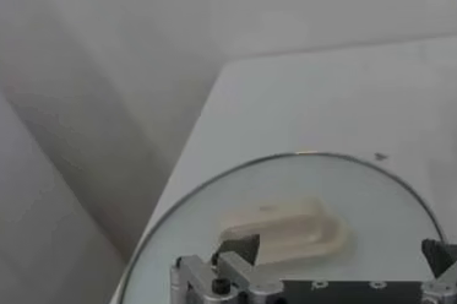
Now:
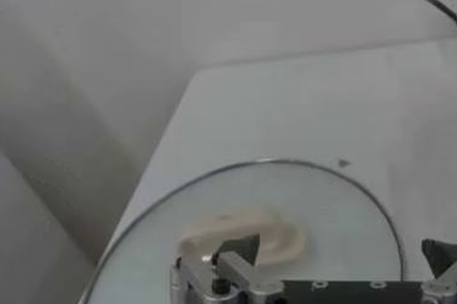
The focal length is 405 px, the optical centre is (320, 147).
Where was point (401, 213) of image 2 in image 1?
[443, 209]
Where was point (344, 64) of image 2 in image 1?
[377, 57]
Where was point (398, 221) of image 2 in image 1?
[441, 217]
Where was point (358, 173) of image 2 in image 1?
[396, 167]
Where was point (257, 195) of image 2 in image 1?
[294, 187]
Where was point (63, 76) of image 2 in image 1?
[93, 66]
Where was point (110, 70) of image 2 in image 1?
[140, 61]
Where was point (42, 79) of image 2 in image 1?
[73, 69]
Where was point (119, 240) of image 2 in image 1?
[154, 230]
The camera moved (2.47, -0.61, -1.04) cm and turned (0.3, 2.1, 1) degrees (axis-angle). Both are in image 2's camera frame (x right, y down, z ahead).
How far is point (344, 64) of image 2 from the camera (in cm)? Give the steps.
Match in image 1: (377, 57)
Lens distortion: small
Without the rotation = (377, 57) rotated by (-0.3, -2.1, -1) degrees = (360, 59)
Shift in x = 360 - 344 = 16 px
Pixels from centre = 360 - 320 = 40 px
Depth = (focal length * move right - pixels from centre * move ahead) / shift = (405 * 2.47 - 40 * (-1.04)) / 16 = (1000.35 - (-41.6)) / 16 = 1041.95 / 16 = 65.1 cm
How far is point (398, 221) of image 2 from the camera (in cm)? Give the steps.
Match in image 1: (441, 217)
Lens distortion: small
Without the rotation = (441, 217) rotated by (-0.3, -2.1, -1) degrees = (426, 216)
Shift in x = 426 - 398 = 28 px
Pixels from centre = 426 - 320 = 106 px
Depth = (focal length * move right - pixels from centre * move ahead) / shift = (405 * 2.47 - 106 * (-1.04)) / 28 = (1000.35 - (-110.24)) / 28 = 1110.59 / 28 = 39.7 cm
